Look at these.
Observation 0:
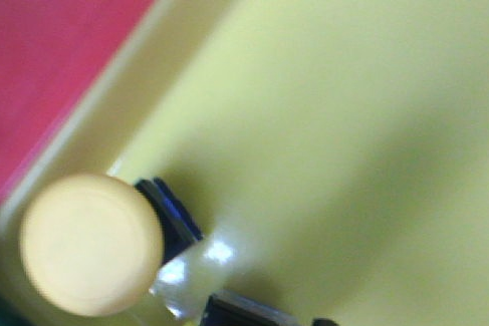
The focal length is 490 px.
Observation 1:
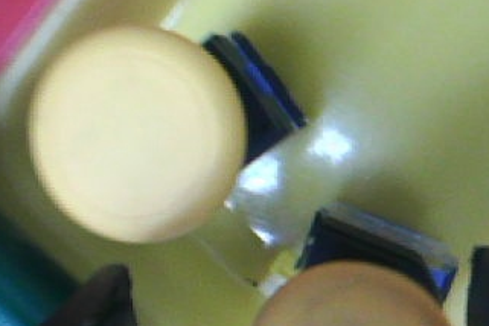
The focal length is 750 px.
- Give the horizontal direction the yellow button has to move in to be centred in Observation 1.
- Right.
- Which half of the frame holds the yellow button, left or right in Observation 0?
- Left.
